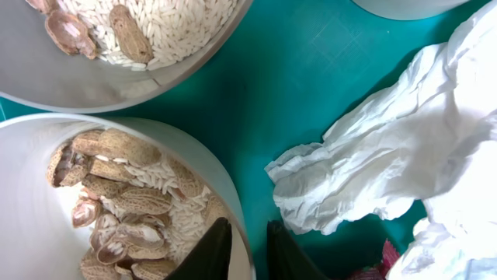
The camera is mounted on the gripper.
### I need the offset from my fingertips to the crumpled napkin at (404, 155) along my own left/right, up/down and forward/back axes. Measure in mm. No need to be exact. Reply in plain English.
The crumpled napkin at (404, 155) is 65 mm to the right, 21 mm up and 20 mm forward.

### What's the distance between the gripper's fingertips and the small white bowl at (22, 179) (mm)? No need to be exact. Reply in plain English.
Looks like 99 mm.

